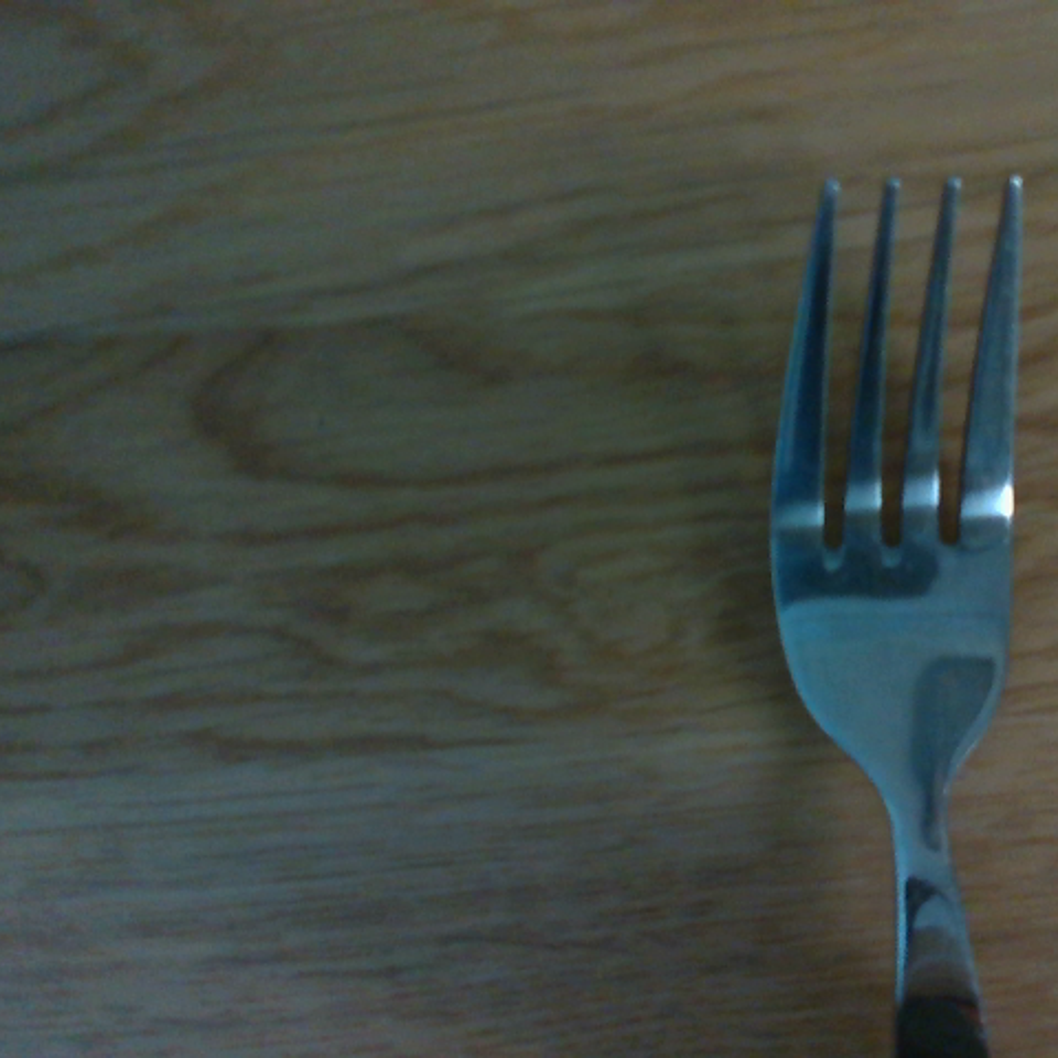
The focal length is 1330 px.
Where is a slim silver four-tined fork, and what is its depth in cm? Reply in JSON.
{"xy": [895, 596], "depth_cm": 14.8}
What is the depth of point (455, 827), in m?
0.16
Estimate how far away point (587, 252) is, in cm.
16.1
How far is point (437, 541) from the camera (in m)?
0.16
